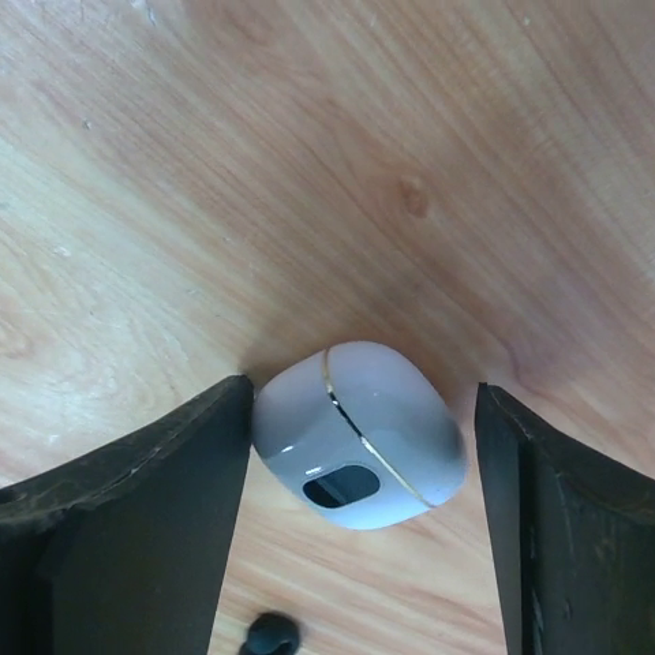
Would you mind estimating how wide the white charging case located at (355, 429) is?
Approximately 4.1 centimeters

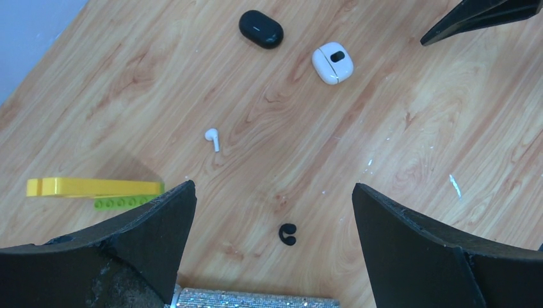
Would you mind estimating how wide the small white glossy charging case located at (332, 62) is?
Approximately 4.5 centimeters

